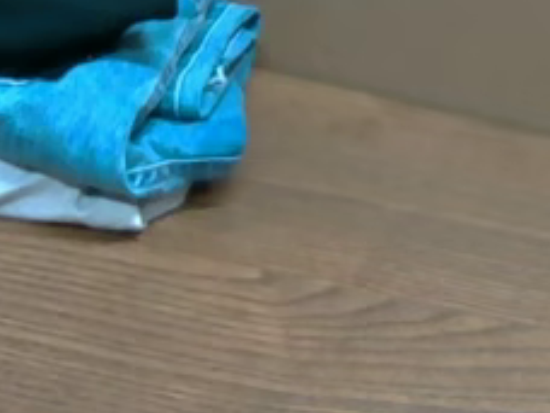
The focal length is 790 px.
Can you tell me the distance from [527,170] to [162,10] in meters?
0.270

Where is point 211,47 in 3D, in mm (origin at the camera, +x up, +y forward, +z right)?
(96, 494, -36)

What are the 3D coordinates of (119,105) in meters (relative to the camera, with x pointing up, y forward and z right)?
(0.048, 0.396, -0.071)

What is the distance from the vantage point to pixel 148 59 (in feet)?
1.412

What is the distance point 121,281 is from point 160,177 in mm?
57

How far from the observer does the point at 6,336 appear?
355mm

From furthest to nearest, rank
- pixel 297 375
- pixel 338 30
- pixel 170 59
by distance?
pixel 338 30, pixel 170 59, pixel 297 375

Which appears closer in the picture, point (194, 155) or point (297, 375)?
point (297, 375)

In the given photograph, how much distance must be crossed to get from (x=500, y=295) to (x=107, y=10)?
24.4cm

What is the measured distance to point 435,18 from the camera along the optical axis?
57.5 centimetres

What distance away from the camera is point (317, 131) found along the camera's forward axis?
0.550 metres

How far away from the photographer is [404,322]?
1.255ft

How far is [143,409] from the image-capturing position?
0.326 m

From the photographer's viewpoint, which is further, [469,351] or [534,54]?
[534,54]

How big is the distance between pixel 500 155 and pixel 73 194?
0.962 feet

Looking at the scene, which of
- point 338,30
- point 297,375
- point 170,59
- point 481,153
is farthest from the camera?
point 338,30

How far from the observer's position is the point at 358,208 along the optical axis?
467 mm

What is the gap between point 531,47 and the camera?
56.5cm

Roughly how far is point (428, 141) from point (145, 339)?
278mm

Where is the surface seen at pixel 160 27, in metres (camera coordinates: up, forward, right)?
(0.097, 0.450, -0.059)

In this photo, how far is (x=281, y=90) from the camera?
1.980 feet

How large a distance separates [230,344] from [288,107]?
25.7 cm

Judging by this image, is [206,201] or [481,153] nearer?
[206,201]
